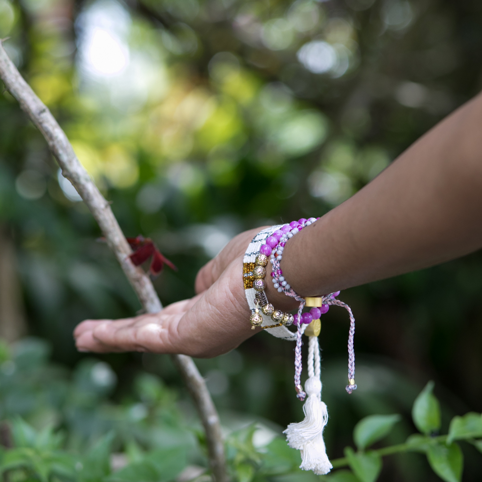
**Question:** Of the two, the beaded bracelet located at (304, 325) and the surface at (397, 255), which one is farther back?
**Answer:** The more distant is the beaded bracelet located at (304, 325).

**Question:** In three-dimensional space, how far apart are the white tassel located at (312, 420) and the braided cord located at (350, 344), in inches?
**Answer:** 2.3in

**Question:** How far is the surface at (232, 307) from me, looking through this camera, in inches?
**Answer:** Close to 17.5in.

